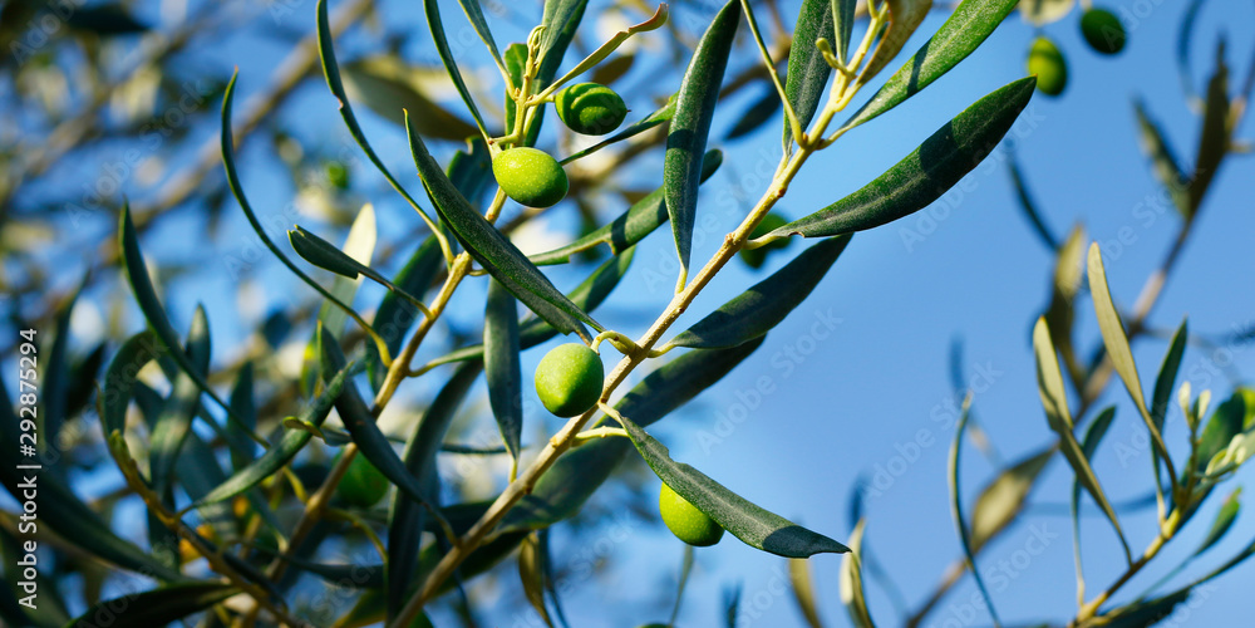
is the spot at pixel 769,298 further away than 9.1cm from cam
Write 1 for yes and 0 for no.

1

I'd like the distance from the camera to the olive leaf located at 920,168. Round it.

about 19cm

How much distance separates the camera from the unripe olive located at 530,176? Round it.

about 21cm

What's the distance from my viewpoint to the spot at pixel 608,109? Round it.

about 23cm

I'm wondering how far the spot at pixel 567,383 is from the olive leaf located at 920,168. Round it.

about 7cm

